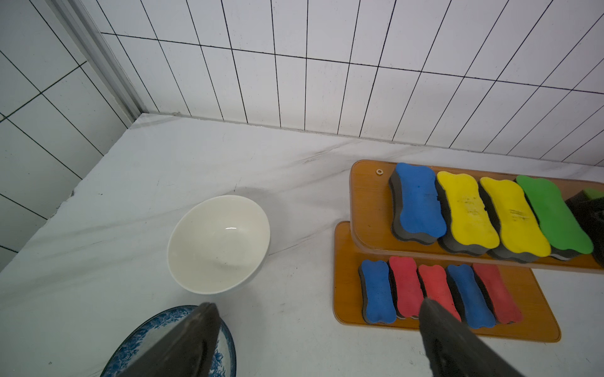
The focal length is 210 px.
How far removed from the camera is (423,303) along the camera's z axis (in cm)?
9.0

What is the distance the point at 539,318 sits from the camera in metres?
0.277

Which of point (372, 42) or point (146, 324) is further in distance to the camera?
point (372, 42)

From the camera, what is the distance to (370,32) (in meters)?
0.343

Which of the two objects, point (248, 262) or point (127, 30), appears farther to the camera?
point (127, 30)

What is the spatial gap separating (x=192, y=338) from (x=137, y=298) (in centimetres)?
26.3

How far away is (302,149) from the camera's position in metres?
0.434

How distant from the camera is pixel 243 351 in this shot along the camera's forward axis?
0.246 metres

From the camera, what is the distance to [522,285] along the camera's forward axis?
0.299 metres

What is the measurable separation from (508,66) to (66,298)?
0.722 m

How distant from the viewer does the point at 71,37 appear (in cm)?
36.7

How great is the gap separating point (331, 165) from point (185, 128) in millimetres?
317

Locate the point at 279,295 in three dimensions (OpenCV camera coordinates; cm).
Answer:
(-4.3, 13.1, 28.0)

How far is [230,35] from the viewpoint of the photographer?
365mm

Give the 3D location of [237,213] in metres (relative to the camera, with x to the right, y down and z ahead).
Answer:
(-0.106, 0.032, 0.299)

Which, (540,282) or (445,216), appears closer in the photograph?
(445,216)

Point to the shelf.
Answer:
(369, 196)

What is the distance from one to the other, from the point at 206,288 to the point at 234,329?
65 millimetres
